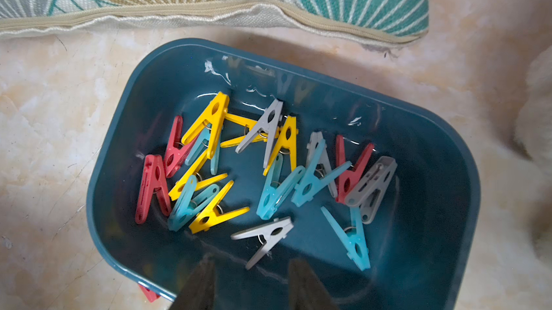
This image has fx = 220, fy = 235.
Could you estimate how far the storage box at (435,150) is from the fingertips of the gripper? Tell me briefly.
Around 0.152 m, I'd say.
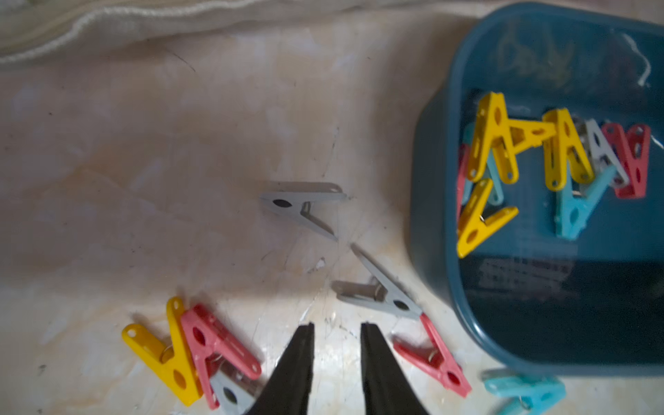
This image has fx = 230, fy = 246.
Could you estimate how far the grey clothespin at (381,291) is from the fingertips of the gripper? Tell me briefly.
Around 0.066 m, I'd say.
